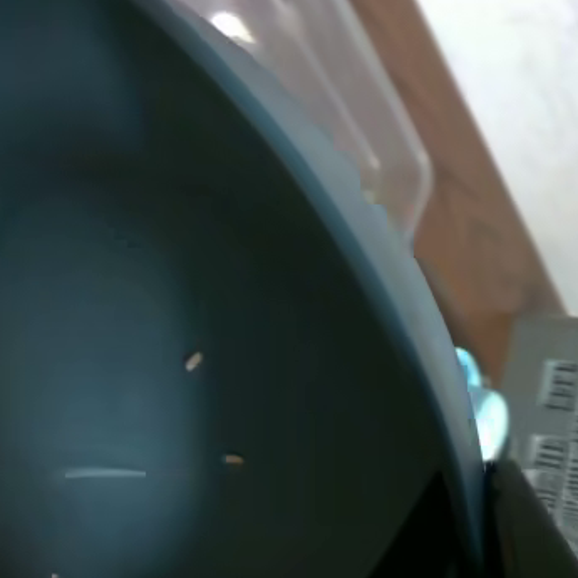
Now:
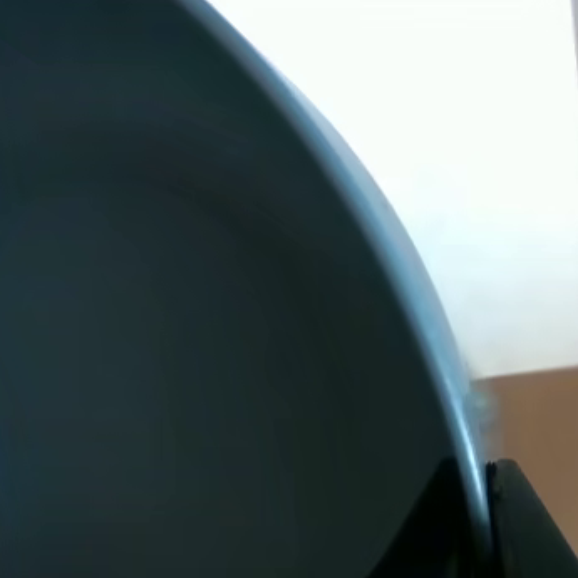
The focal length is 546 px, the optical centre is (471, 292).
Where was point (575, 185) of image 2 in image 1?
out of view
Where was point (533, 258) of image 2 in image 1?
out of view
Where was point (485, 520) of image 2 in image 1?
on the gripper
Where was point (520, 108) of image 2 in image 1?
out of view
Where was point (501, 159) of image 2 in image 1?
out of view
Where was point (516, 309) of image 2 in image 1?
out of view
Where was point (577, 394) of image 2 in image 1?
out of view
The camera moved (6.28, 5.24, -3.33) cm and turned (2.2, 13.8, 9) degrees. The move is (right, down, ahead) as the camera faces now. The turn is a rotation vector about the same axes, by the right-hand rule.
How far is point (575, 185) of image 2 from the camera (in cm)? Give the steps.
Same point in image 1: out of view, so can't triangulate
Estimated depth ≈ 75.4 cm
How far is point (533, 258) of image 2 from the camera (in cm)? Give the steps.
Same point in image 1: out of view, so can't triangulate
Estimated depth ≈ 89.9 cm
